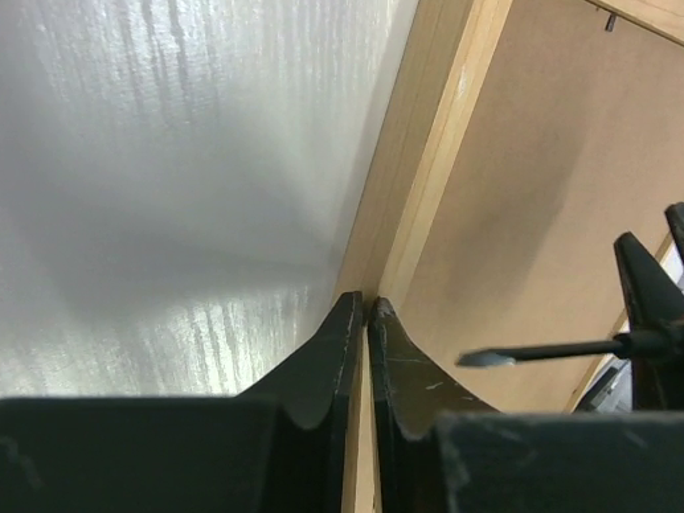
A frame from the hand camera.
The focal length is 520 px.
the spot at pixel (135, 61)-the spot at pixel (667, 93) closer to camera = The spot at pixel (135, 61)
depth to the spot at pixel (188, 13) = 8.4cm
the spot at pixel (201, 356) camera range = 12.5cm
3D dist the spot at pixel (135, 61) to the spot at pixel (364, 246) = 7.3cm
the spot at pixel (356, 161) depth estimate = 12.8cm
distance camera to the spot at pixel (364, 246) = 13.6cm
